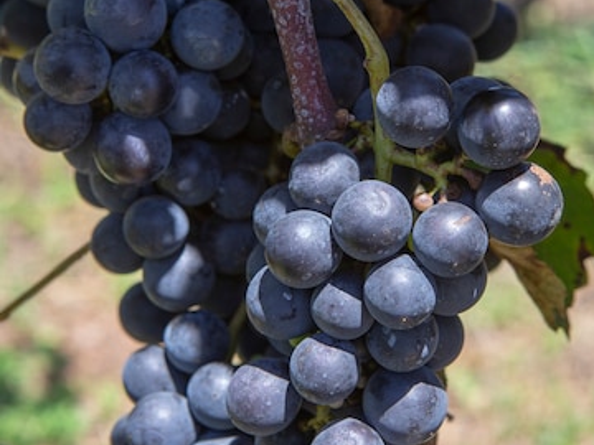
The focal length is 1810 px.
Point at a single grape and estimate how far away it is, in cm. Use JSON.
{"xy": [520, 205], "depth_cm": 34.2}
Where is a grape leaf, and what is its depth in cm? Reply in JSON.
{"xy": [561, 248], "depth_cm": 44.7}
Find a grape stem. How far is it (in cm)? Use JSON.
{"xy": [370, 55], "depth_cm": 35.2}
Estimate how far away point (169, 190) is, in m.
0.398
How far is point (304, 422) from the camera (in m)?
0.383
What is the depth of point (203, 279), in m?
0.408
